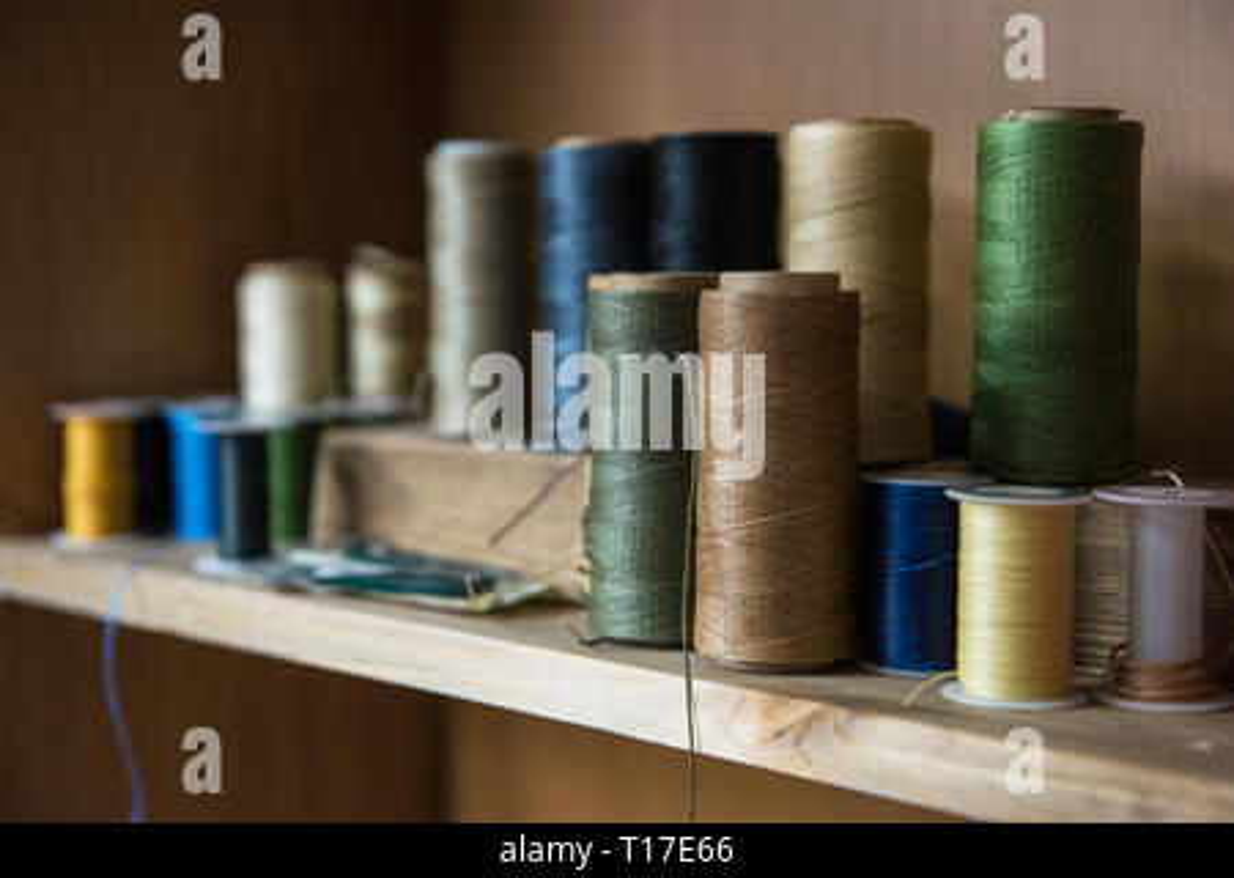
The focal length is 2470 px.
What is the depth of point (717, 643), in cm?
77.2
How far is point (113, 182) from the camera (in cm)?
104.4
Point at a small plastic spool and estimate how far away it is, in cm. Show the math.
Position in the image: (1015, 503)
Opposite edges: (1015, 709), (1018, 487)
Size in the image = sqrt((1018 - 1015)^2 + (709 - 487)^2) = 222 px
Actual size ≈ 6.7 cm
Depth = focal length * actual size / size in the image = 2470 * 6.7 / 222 = 74.5 cm
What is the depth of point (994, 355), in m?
0.793
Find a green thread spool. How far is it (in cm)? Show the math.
Position in the image: (1057, 294)
Opposite edges: (1051, 481), (1062, 111)
Size in the image = sqrt((1062 - 1051)^2 + (481 - 111)^2) = 370 px
Actual size ≈ 11.7 cm
Depth = focal length * actual size / size in the image = 2470 * 11.7 / 370 = 78.1 cm
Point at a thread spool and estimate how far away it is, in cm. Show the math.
Position in the image: (793, 484)
Opposite edges: (774, 668), (785, 273)
Size in the image = sqrt((785 - 774)^2 + (668 - 273)^2) = 395 px
Actual size ≈ 12.1 cm
Depth = focal length * actual size / size in the image = 2470 * 12.1 / 395 = 75.7 cm
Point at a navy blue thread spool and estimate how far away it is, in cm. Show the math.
Position in the image: (585, 242)
Opposite edges: (541, 437), (610, 141)
Size in the image = sqrt((610 - 541)^2 + (437 - 141)^2) = 304 px
Actual size ≈ 11.2 cm
Depth = focal length * actual size / size in the image = 2470 * 11.2 / 304 = 91.0 cm
